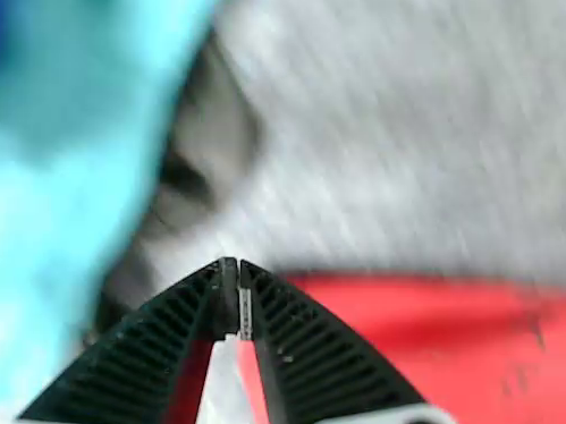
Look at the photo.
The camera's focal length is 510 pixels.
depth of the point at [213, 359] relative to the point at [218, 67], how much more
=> 4.7 cm
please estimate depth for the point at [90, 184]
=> 14.7 cm
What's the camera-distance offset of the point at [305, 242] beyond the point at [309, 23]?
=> 3.1 cm
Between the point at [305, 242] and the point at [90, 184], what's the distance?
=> 6.7 cm
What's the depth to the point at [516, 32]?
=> 13.6 cm
